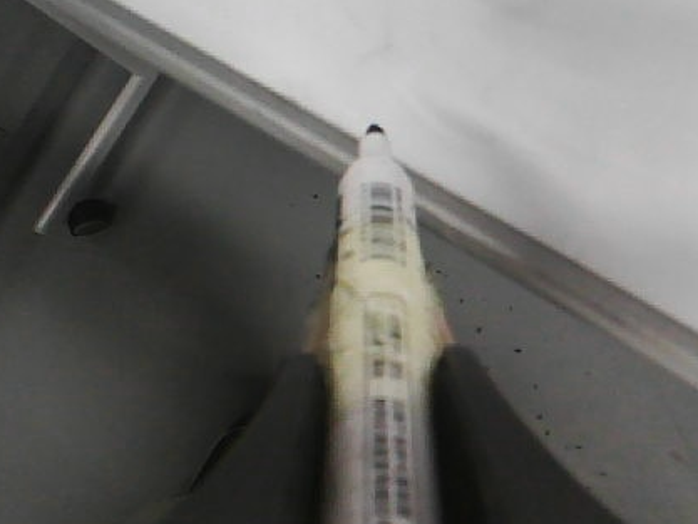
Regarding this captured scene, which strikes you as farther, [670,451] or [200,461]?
[200,461]

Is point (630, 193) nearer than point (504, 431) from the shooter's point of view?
No

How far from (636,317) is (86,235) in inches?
46.61

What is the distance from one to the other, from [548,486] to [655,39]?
0.141m

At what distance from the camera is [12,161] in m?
1.308

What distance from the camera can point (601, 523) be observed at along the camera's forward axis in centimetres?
7.5

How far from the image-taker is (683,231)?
8.84 inches

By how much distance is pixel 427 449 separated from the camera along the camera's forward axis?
9.7 centimetres

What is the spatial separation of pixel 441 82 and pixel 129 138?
1.137 m

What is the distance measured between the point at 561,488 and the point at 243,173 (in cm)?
120.1

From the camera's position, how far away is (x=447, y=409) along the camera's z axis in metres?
0.100

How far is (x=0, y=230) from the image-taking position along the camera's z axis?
4.446 feet

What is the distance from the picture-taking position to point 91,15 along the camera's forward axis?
1.107 ft

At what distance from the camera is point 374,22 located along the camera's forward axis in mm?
245

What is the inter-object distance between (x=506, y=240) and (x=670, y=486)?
0.870m

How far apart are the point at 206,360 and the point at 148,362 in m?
0.096

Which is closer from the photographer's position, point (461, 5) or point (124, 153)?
point (461, 5)

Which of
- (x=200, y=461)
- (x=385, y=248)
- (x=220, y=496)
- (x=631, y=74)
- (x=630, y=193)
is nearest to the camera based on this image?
(x=220, y=496)

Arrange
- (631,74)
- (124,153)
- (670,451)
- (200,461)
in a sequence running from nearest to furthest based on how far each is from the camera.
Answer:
(631,74) → (670,451) → (200,461) → (124,153)

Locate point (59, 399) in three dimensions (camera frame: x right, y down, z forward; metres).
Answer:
(-0.440, 0.206, 1.303)

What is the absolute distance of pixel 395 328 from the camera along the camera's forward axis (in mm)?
112

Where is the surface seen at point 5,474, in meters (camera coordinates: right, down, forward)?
(-0.518, 0.318, 1.311)

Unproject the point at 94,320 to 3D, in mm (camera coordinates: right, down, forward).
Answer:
(-392, 88, 1303)
